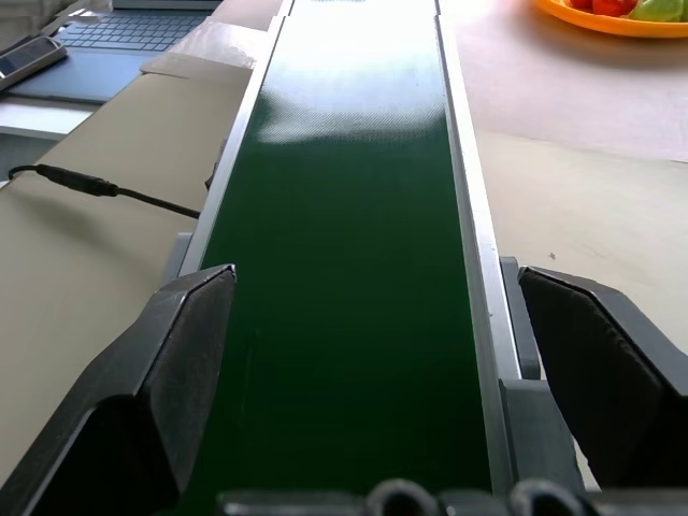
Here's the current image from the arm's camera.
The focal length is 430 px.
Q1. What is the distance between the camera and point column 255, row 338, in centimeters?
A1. Roughly 11.6cm.

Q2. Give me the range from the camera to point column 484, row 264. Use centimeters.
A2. 12.5cm, roughly.

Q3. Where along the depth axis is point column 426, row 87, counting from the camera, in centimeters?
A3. I'd estimate 18.5cm.

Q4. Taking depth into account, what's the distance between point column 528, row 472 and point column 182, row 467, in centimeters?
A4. Best guess: 6.2cm.

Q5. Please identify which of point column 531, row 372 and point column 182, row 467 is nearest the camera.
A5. Point column 182, row 467 is closest.

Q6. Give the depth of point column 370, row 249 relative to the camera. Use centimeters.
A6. Roughly 13.4cm.

